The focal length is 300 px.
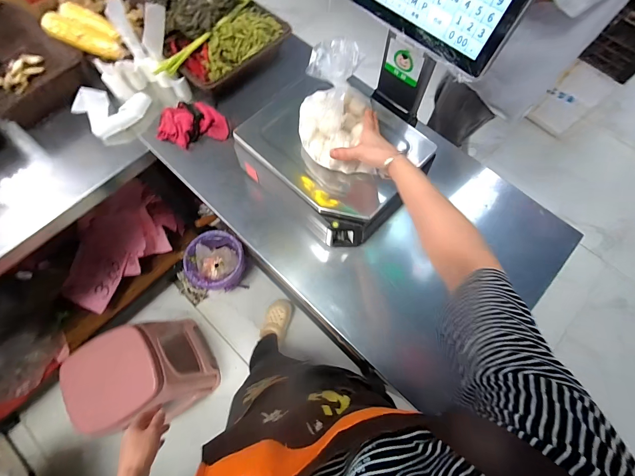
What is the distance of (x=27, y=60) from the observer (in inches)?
35.56

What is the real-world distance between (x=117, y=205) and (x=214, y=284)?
1.697ft

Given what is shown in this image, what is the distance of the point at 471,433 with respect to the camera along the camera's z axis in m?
0.222

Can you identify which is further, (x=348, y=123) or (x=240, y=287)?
(x=240, y=287)

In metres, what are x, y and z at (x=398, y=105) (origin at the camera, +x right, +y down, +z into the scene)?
(0.205, -0.336, 0.764)

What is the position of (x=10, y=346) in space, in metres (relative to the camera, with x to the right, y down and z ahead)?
(-1.190, 0.421, 1.170)

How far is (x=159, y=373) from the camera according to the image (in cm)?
99.0

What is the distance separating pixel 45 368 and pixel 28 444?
0.367m

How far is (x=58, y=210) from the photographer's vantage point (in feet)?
2.725

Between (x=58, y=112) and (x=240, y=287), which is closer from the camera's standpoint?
(x=58, y=112)

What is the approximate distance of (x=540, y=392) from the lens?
0.753 feet

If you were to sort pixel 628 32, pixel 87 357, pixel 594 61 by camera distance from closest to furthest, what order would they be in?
pixel 87 357 → pixel 628 32 → pixel 594 61

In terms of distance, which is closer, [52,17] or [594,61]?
[52,17]

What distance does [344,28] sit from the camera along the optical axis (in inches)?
86.87

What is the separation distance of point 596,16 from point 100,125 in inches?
46.81

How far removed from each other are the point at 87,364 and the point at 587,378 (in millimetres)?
2314

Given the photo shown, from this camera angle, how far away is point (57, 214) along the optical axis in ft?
2.731

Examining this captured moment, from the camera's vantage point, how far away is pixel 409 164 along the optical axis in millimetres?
477

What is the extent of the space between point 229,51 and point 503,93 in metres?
0.783

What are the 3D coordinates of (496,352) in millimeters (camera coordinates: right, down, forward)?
(165, 106, 279)

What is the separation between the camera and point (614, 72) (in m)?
1.443

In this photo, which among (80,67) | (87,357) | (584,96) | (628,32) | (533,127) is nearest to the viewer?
(80,67)

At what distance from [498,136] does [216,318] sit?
68.54 inches
